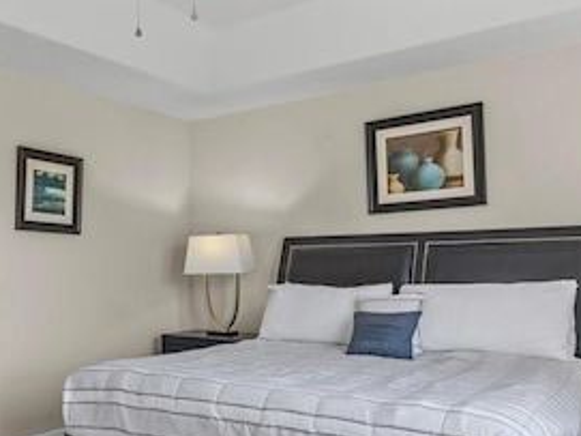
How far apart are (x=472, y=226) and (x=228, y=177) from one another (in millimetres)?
1924

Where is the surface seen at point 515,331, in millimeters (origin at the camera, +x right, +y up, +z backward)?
(1133, -605, -3716)

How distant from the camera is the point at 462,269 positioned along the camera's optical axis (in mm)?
4329

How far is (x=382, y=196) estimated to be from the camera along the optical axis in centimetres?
479

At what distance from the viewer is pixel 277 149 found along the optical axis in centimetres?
526

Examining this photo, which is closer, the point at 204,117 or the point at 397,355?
the point at 397,355

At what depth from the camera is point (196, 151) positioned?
18.6ft

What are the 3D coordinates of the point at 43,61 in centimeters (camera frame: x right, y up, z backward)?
(-149, 94, -397)

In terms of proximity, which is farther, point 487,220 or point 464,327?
point 487,220

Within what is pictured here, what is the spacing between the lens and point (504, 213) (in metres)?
4.44

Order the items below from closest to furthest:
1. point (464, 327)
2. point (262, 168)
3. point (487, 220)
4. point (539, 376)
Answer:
point (539, 376) < point (464, 327) < point (487, 220) < point (262, 168)

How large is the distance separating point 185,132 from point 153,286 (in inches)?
52.9

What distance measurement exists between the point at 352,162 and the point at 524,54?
1201 mm

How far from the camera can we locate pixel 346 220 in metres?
4.94

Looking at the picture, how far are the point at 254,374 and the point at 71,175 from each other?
236 centimetres

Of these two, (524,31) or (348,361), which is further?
(524,31)

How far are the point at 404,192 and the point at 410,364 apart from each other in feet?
5.53

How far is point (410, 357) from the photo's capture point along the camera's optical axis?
11.4ft

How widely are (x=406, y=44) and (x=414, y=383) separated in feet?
7.30

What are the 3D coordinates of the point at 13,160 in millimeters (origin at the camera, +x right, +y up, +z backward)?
(-1749, 373, -4069)

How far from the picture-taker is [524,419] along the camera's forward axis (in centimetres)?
217

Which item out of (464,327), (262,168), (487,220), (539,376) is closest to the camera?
(539,376)

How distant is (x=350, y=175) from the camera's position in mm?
4946
